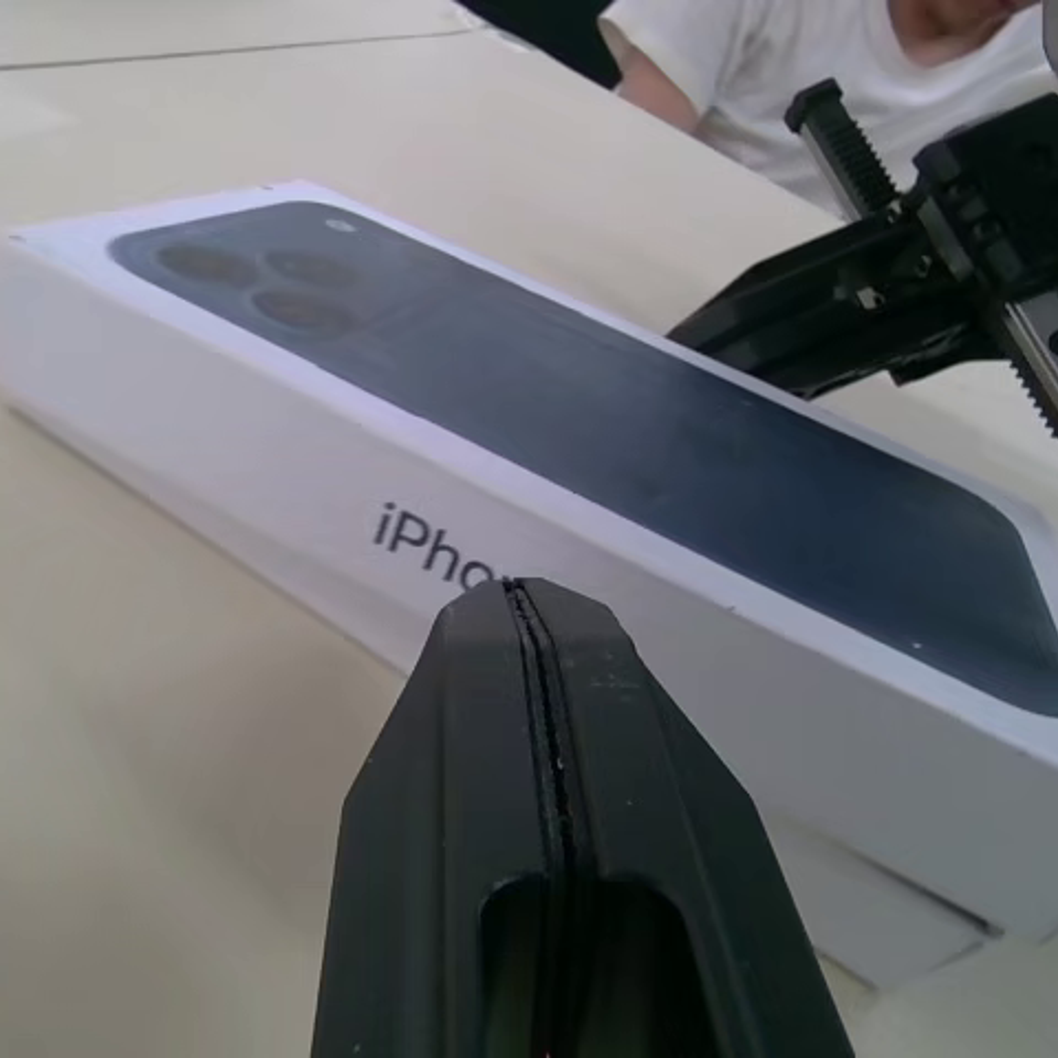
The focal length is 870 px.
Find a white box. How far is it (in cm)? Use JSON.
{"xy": [924, 748], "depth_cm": 10.9}
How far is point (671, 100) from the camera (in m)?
0.83
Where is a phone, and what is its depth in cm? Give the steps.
Pixel: (303, 296)
Edge pixels: (203, 218), (1057, 630)
Apparent span = √((1057 − 203)² + (630 − 218)²) = 948 px
Physical span ≈ 16.6 cm
Distance from the camera = focal length × physical span ÷ apparent span = 870 × 16.6 ÷ 948 = 15.2 cm
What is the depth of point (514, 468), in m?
0.12
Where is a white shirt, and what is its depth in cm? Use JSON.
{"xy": [737, 56], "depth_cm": 82.9}
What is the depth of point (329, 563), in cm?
13.5
